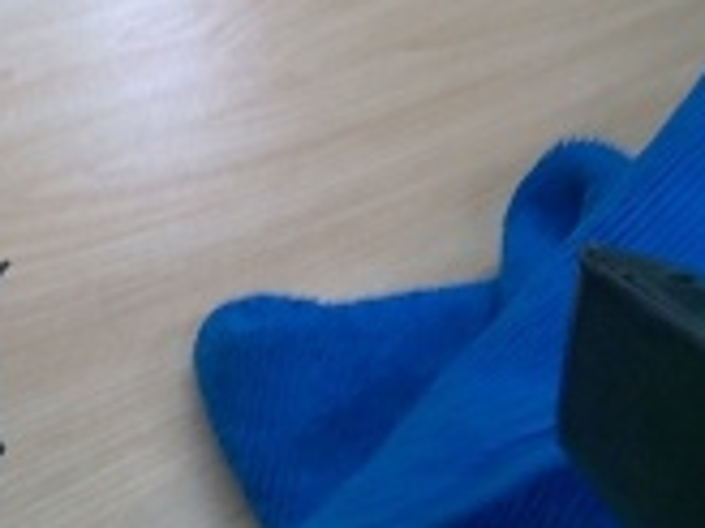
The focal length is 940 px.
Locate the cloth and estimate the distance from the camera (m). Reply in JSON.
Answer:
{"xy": [449, 487], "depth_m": 0.141}

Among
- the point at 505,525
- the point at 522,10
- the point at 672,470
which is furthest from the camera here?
the point at 522,10

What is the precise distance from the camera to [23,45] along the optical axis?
0.896ft

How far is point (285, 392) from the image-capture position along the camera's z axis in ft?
0.633

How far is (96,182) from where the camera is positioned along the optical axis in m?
0.238

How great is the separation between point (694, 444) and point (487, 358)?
0.279ft

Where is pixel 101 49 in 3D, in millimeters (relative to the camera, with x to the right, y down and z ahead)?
(-77, -66, 278)

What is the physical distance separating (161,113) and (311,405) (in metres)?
0.110

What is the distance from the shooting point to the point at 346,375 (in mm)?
197

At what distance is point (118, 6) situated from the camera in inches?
11.59

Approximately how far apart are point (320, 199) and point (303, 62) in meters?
0.061

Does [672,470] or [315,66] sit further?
[315,66]

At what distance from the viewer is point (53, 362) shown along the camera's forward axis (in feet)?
0.651

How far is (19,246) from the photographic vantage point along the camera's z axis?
219mm

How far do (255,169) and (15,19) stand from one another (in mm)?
99

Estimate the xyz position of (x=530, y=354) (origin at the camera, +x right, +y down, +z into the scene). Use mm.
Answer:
(29, 15, 165)

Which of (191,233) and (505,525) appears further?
(191,233)

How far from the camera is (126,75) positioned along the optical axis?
27.1cm
